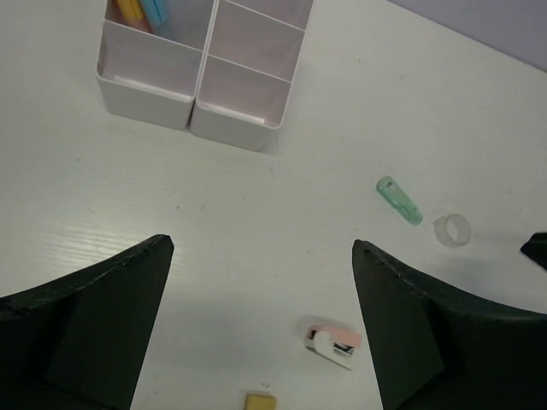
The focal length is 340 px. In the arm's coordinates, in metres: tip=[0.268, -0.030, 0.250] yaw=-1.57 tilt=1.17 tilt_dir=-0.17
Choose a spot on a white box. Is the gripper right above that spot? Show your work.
White box: at (146, 102)
Going straight down, the gripper lands at: (188, 273)
Gap right in the picture ≈ -0.061 m
Gap up in the picture ≈ 0.168 m
Picture right, in the arm's axes = (cos(yaw), sin(yaw)) = (cos(-1.57), sin(-1.57)) = (0.001, -1.000)
Picture up, in the arm's axes = (-sin(yaw), cos(yaw)) = (1.000, 0.001)
Move = gap right × picture right + gap up × picture up = -0.061 × (0.001, -1.000) + 0.168 × (1.000, 0.001) = (0.168, 0.061) m
New position = tip + move = (0.268, -0.030) + (0.168, 0.061) = (0.436, 0.031) m
Length of the move = √(0.168² + 0.061²) = 0.179 m
Lined up (within 0.02 m)? 0.179 ≥ 0.02, so no
